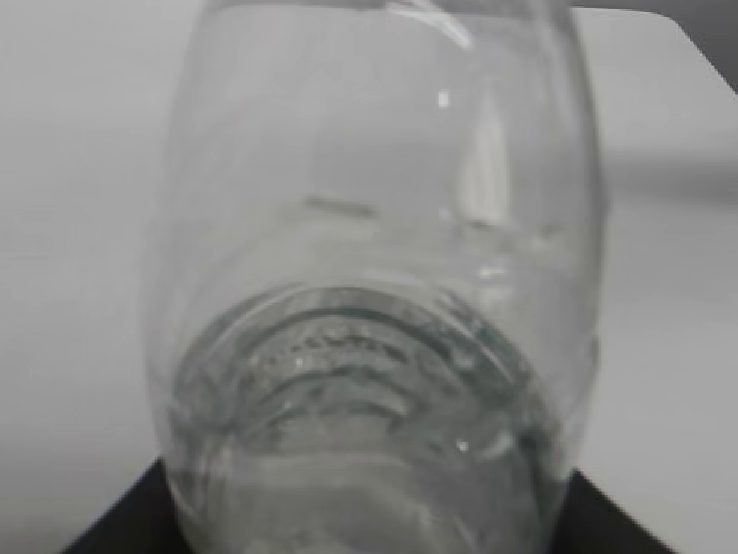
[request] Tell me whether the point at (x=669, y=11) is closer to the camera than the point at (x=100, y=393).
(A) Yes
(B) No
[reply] B
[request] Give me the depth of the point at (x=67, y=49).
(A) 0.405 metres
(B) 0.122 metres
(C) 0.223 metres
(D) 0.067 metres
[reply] A
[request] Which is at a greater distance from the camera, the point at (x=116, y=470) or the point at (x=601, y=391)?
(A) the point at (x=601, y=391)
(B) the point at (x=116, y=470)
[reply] A
